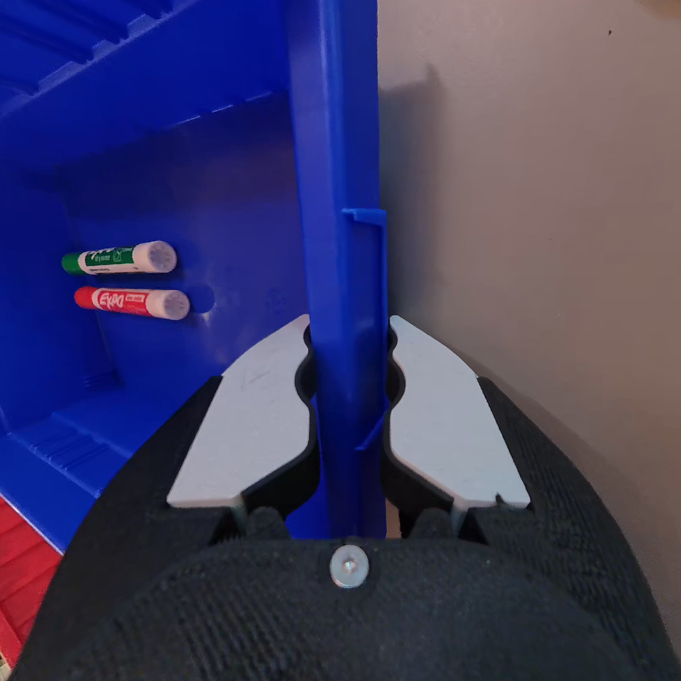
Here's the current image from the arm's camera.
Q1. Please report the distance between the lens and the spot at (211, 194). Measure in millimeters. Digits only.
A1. 180

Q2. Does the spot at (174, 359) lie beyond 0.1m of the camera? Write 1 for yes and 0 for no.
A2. 1

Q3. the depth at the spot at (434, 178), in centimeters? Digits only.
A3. 12.2

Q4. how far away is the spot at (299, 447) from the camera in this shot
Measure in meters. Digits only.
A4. 0.073

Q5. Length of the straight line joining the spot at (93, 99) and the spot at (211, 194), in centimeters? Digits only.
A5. 5.9

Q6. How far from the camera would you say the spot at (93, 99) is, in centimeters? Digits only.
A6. 15.4

